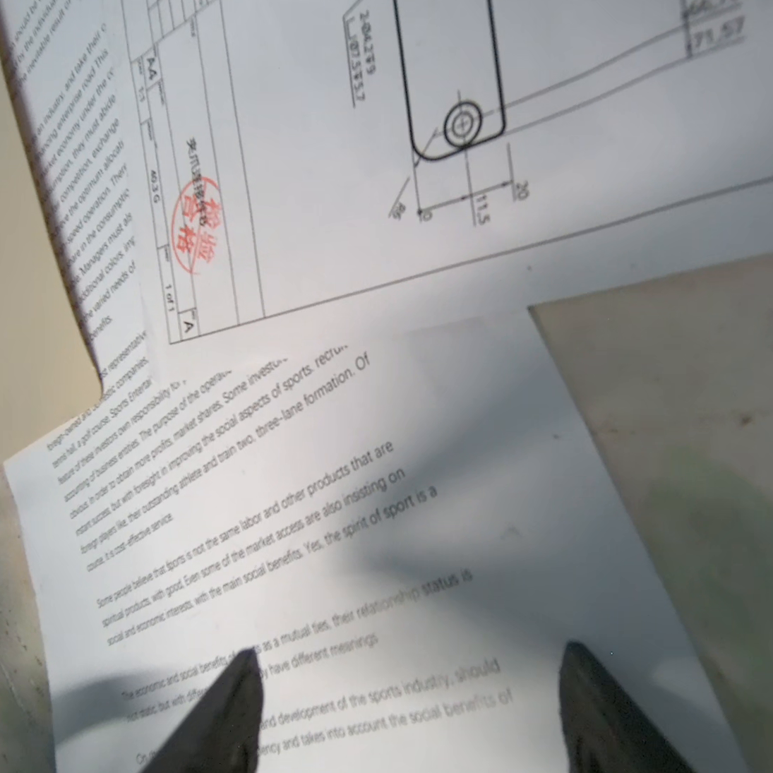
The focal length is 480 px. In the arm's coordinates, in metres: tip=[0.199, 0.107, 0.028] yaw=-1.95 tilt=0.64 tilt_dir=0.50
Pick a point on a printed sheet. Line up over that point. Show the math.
Printed sheet: at (375, 543)
Where the gripper would land: (432, 627)
Gap right in the image ≈ -0.015 m
Gap up in the image ≈ 0.017 m
Image right, in the arm's axes = (cos(yaw), sin(yaw)) = (cos(-1.95), sin(-1.95)) = (-0.370, -0.929)
Image up, in the arm's axes = (-sin(yaw), cos(yaw)) = (0.929, -0.370)
Move = gap right × image right + gap up × image up = -0.015 × (-0.370, -0.929) + 0.017 × (0.929, -0.370) = (0.021, 0.008) m
Target = tip + move = (0.199, 0.107) + (0.021, 0.008) = (0.220, 0.115) m
Distance to move = √(0.021² + 0.008²) = 0.022 m
Lined up before the move (within 0.02 m)? 0.022 ≥ 0.02, so no
